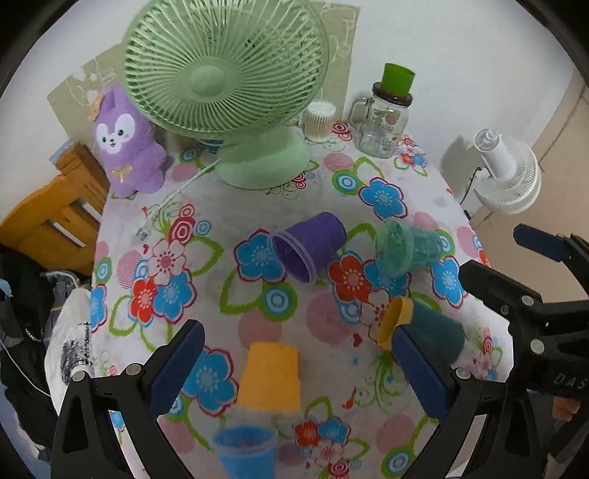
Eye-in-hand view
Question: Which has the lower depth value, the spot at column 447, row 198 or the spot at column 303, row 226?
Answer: The spot at column 303, row 226

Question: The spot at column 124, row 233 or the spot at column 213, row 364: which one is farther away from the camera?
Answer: The spot at column 124, row 233

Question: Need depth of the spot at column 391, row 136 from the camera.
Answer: 33.7 cm

